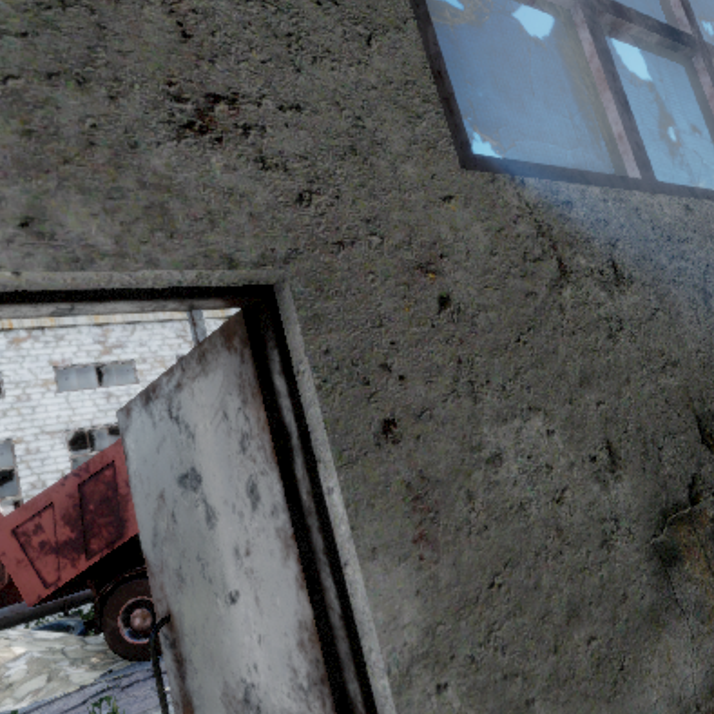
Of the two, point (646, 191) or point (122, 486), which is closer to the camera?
point (646, 191)

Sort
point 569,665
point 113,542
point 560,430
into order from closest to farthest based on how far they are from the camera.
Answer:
point 569,665 < point 560,430 < point 113,542

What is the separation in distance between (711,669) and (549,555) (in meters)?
0.88

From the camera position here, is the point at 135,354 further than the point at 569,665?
Yes

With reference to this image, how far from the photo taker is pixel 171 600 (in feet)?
7.59

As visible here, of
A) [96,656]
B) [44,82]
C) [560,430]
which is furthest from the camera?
[96,656]

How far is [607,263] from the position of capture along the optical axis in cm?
244

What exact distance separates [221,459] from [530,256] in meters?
1.35

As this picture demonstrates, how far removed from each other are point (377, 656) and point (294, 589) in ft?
1.06

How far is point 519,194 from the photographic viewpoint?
2.29m

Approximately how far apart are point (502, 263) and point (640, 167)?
1.38m

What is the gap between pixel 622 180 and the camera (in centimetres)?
279

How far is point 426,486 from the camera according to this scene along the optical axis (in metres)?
1.65

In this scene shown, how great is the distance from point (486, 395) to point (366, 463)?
20.3 inches

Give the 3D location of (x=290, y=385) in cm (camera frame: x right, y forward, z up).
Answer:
(-18, 167, -8)

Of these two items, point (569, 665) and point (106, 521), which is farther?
point (106, 521)

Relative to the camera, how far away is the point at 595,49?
306 centimetres

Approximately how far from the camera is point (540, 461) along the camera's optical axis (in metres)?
1.89

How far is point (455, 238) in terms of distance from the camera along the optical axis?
80.1 inches

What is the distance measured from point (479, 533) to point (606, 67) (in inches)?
105

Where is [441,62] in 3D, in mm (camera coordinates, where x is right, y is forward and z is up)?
(353, 2378, 1176)

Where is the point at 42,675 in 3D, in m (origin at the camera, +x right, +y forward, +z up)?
(-4.90, 9.49, -5.06)

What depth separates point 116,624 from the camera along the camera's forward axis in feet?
31.1
